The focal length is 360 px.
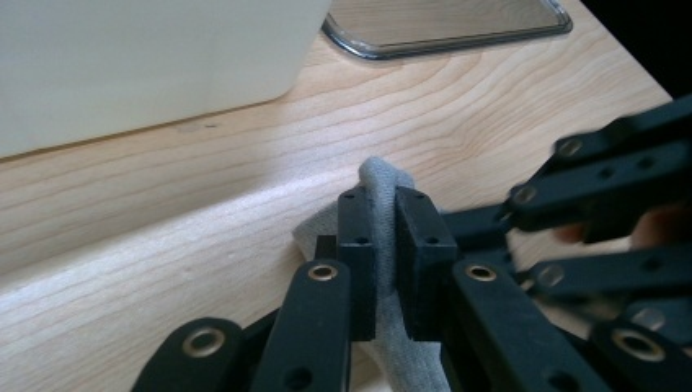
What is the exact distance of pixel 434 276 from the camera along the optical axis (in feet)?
0.270

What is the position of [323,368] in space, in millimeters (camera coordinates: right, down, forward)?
(-3, 25, 51)

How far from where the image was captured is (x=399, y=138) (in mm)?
279

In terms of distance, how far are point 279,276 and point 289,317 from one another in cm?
13.3

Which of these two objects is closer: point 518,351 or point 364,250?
point 518,351

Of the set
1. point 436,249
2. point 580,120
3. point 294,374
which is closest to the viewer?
point 294,374

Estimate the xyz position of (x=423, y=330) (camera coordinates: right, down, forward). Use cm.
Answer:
(1.9, 3.3, 8.6)

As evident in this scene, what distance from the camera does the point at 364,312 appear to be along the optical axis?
0.278ft

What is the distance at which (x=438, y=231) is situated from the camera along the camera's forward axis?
87mm

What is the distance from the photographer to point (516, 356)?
0.052m

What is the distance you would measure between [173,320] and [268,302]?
1.73 inches

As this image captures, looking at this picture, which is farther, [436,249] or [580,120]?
[580,120]

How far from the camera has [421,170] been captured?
27.3cm

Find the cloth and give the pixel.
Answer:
(379, 173)

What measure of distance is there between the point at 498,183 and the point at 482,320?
25.8 cm

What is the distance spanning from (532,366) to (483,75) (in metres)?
0.355

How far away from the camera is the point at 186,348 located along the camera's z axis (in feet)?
0.187

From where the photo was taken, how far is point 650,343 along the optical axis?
0.057 metres
